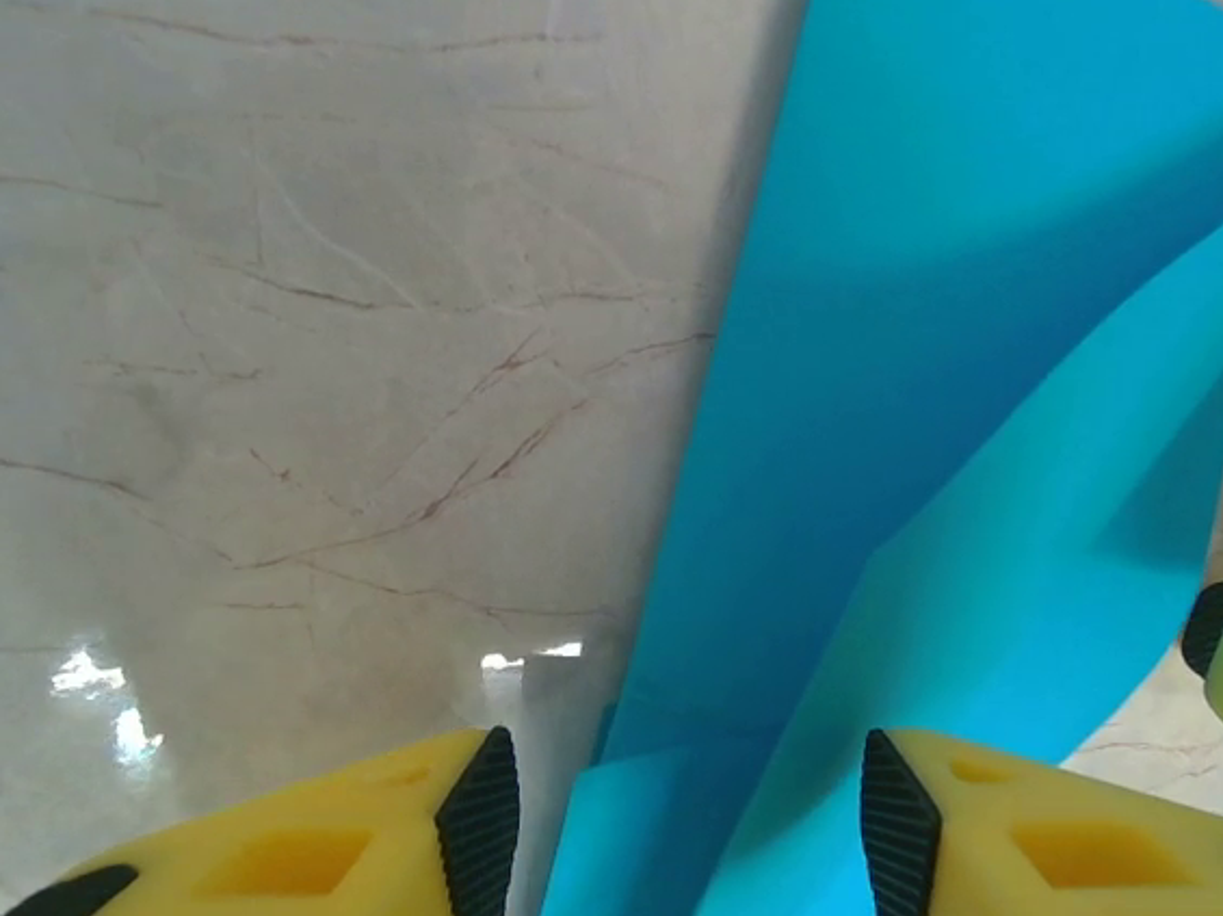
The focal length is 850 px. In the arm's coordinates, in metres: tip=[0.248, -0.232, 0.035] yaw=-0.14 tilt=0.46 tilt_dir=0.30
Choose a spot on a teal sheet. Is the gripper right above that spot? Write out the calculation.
Teal sheet: pixel (1050, 187)
Going straight down, the gripper lands at: (629, 694)
Error right in the image ≈ 0.059 m
Error up in the image ≈ 0.062 m
Image right, in the arm's axes = (cos(yaw), sin(yaw)) = (cos(-0.14), sin(-0.14)) = (0.990, -0.140)
Image up, in the arm's axes = (-sin(yaw), cos(yaw)) = (0.140, 0.990)
Move = error right × image right + error up × image up = 0.059 × (0.990, -0.140) + 0.062 × (0.140, 0.990) = (0.067, 0.053) m
Target = tip + move = (0.248, -0.232) + (0.067, 0.053) = (0.315, -0.179) m
Distance to move = √(0.067² + 0.053²) = 0.085 m
Lined up (within 0.02 m)? 0.085 ≥ 0.02, so no
